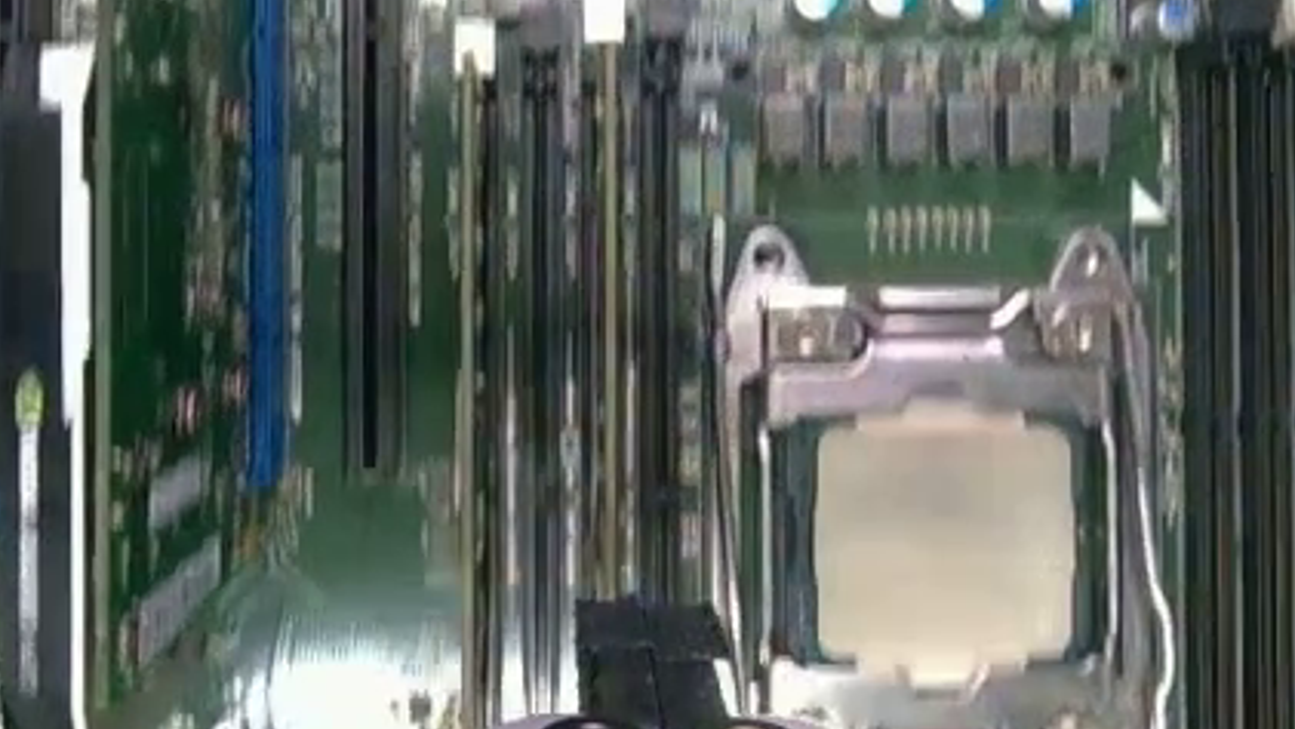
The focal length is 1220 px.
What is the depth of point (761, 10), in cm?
21.2
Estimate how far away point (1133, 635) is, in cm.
20.6
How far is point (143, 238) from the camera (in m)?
0.152
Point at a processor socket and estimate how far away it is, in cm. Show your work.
Position in the image: (942, 527)
Edges: (739, 502), (1151, 502)
Apparent span = 1151 − 739 = 412 px
Physical span ≈ 7.0 cm
Depth = focal length × physical span / apparent span = 1220 × 7.0 / 412 = 20.7 cm
